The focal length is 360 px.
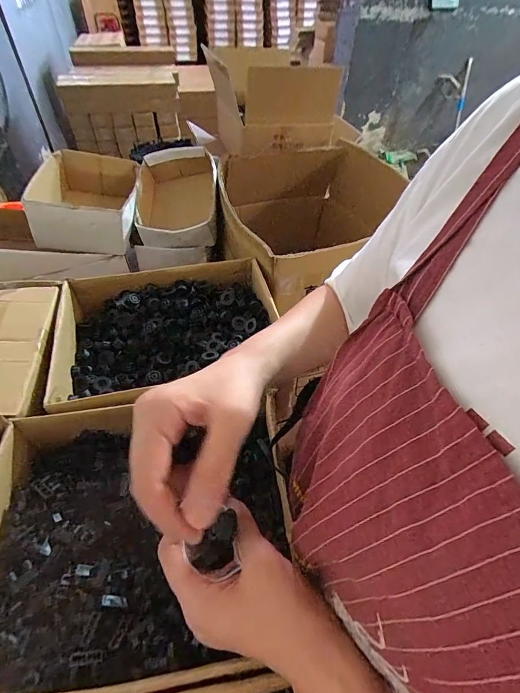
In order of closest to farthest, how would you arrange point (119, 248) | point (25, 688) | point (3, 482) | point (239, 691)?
point (239, 691) < point (25, 688) < point (3, 482) < point (119, 248)

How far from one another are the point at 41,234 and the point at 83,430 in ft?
1.395

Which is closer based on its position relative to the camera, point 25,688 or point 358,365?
point 358,365

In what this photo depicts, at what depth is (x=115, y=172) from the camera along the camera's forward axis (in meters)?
0.813

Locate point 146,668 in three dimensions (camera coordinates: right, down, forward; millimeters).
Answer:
(-95, 270, 300)

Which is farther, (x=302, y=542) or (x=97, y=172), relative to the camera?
(x=97, y=172)

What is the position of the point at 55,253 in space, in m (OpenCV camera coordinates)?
(-0.377, -0.171, 0.661)

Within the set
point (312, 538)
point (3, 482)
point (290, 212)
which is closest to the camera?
point (312, 538)

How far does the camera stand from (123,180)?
830mm

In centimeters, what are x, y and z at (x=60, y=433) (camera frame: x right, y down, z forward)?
(-23.1, 10.1, 41.5)

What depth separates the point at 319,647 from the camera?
211 mm

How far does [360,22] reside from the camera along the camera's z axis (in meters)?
2.059

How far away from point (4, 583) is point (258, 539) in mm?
277

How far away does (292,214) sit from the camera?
1030mm

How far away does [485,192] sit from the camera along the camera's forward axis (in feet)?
0.616

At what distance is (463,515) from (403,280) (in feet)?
0.406

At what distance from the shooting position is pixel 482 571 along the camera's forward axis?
14.1 centimetres

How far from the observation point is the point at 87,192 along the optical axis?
2.738 feet

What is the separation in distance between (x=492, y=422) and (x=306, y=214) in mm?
980

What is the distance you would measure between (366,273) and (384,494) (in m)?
0.210

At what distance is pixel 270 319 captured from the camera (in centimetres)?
55.0

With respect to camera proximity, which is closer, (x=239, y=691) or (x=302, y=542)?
(x=302, y=542)

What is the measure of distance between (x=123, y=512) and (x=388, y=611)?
320mm
